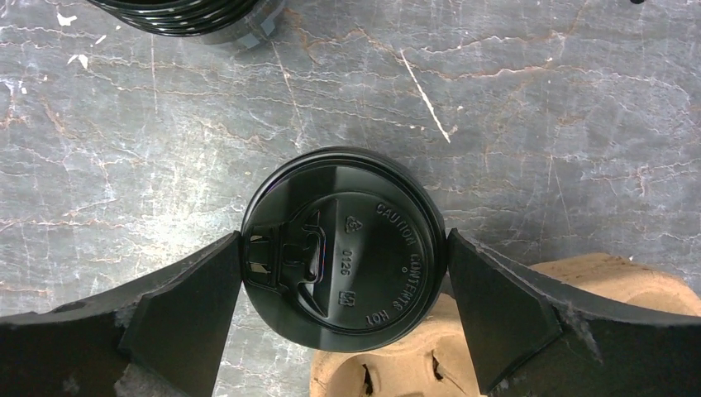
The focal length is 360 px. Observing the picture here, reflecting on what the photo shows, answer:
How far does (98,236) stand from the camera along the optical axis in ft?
0.790

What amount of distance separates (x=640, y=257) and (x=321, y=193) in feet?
0.866

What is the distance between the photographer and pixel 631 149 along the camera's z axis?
0.253 meters

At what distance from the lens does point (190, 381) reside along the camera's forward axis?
0.098 meters

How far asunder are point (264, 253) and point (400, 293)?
0.191ft

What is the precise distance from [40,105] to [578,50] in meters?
0.355

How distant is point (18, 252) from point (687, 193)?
47.4 centimetres

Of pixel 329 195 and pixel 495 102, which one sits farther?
pixel 495 102

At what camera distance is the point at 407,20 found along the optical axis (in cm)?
23.1

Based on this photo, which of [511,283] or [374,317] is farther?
[374,317]

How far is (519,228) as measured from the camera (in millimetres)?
257

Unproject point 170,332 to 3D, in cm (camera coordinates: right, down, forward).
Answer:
(-4.4, 3.3, 8.8)

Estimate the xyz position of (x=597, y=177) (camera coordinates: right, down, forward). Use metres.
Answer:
(0.178, -0.016, 0.254)

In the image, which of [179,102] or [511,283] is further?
[179,102]

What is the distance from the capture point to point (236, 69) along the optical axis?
23.0 centimetres

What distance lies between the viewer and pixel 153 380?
3.15 inches

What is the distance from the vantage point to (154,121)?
0.232 metres

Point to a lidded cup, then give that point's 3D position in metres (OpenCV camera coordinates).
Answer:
(343, 248), at (-0.002, 0.020, 0.146)
